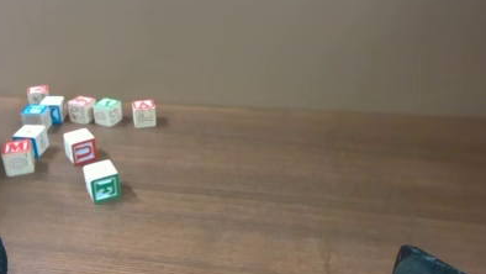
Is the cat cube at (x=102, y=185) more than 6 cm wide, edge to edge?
no
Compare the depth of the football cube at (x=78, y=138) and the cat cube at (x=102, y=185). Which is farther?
the football cube
